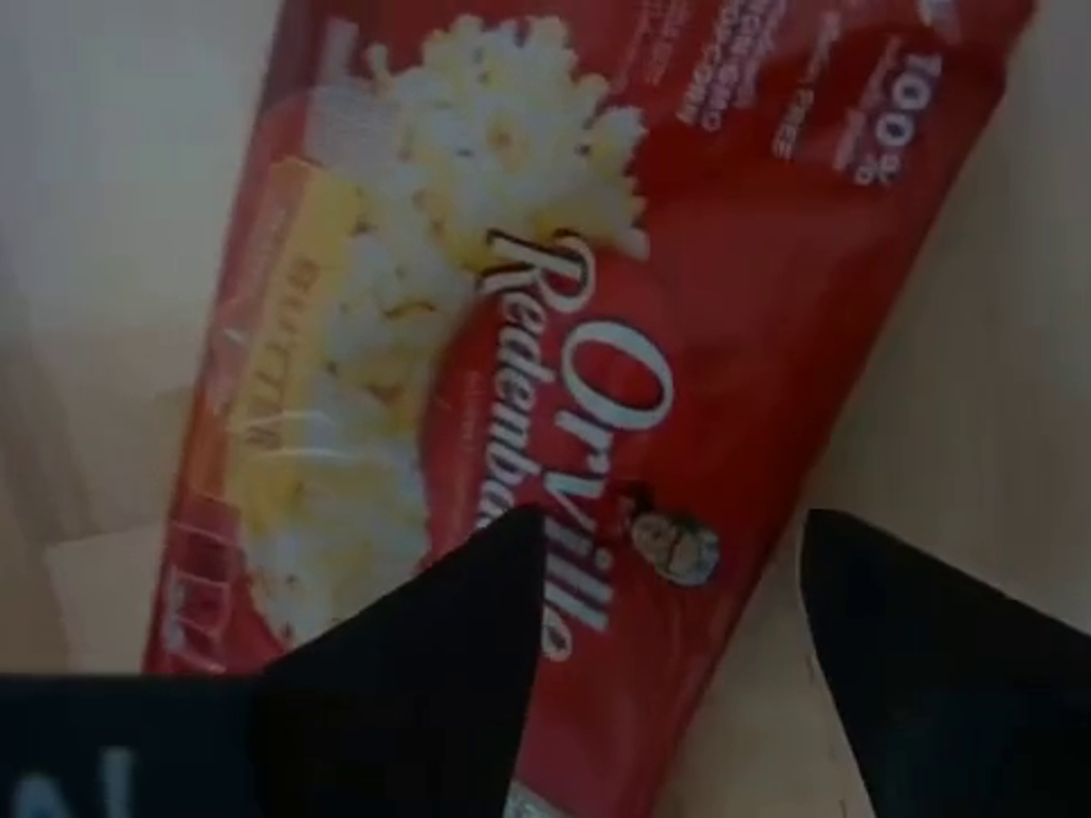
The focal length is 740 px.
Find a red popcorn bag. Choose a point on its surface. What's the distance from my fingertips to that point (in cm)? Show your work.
Where the fingertips would meet: at (686, 545), depth ≈ 11.0 cm
Red popcorn bag: at (592, 201), depth ≈ 9.5 cm
Ahead = object depth − fingertip depth = 9.5 − 11.0 = -1.5 cm
Right of the fingertips ≈ -1.4 cm
Down from the fingertips ≈ -4.7 cm
Distance = √(ahead² + right² + down²) = √((-1.5)² + (-1.4)² + (-4.7)²) = 5.1 cm
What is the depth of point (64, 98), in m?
0.144
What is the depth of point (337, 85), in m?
0.105
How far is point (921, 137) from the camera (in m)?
0.084
